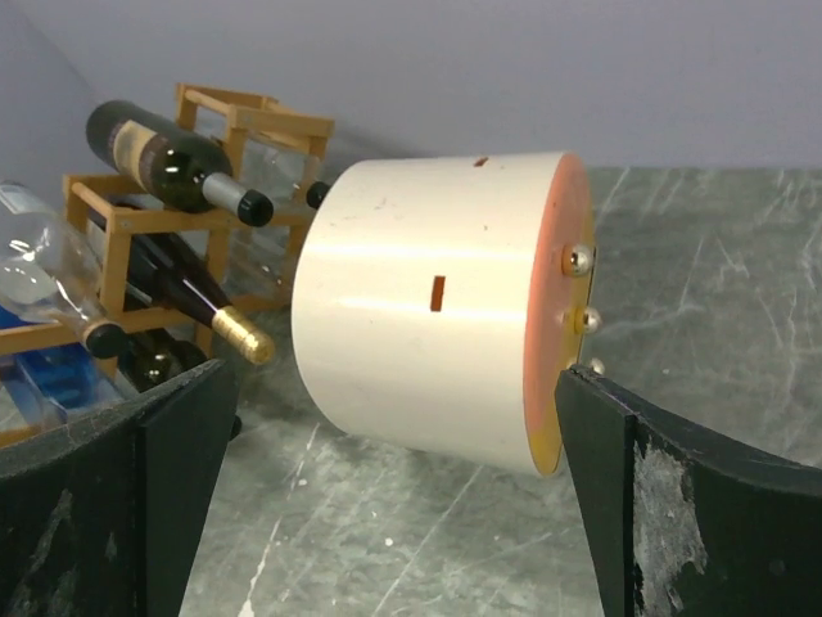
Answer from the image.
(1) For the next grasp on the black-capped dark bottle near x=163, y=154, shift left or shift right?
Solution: left
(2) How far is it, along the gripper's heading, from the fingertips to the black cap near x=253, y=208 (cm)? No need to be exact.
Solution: 27 cm
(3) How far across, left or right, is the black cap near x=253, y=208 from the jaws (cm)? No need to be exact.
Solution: left by 13 cm
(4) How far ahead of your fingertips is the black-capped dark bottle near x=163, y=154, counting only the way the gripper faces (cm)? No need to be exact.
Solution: 34 cm
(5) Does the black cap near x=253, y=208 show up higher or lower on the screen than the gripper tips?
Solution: higher
